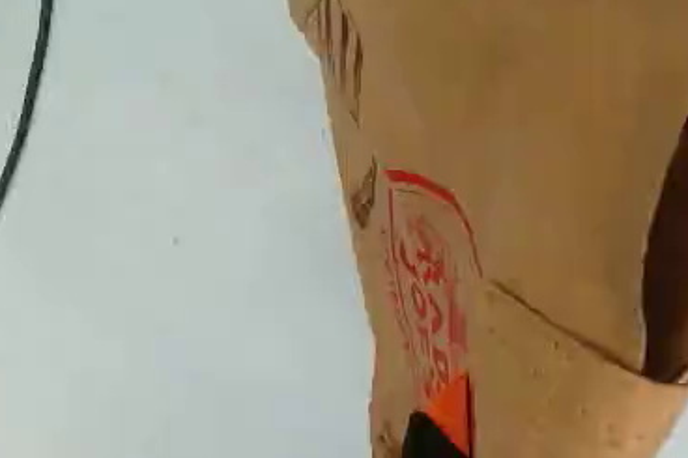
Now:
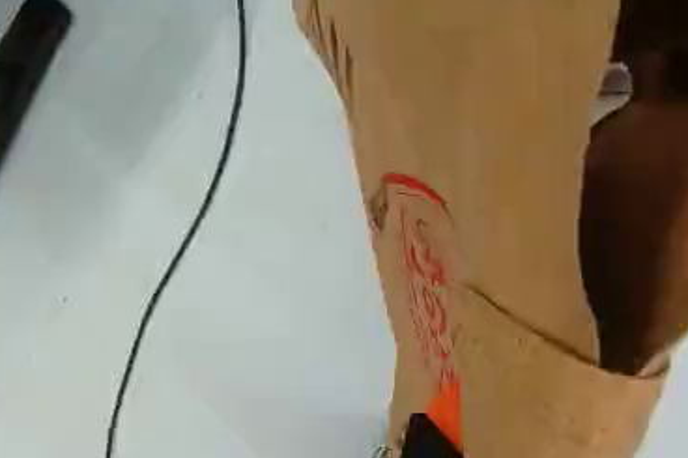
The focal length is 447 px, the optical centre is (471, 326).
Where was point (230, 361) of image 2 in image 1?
[52, 419]
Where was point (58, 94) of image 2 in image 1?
out of view
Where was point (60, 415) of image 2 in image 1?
out of view
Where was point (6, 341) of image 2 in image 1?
out of view
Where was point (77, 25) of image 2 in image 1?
out of view
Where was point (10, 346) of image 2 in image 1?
out of view
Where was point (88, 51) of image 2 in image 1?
out of view
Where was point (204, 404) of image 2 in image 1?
out of view
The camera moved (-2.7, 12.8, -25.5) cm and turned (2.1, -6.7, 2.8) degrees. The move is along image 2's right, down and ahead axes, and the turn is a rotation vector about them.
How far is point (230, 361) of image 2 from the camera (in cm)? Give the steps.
Same point in image 1: (52, 419)
Lens distortion: too large to triangulate
Depth by eye ≈ 104.2 cm
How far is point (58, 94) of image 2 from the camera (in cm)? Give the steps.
Same point in image 1: out of view, so can't triangulate
Depth by eye ≈ 90.9 cm
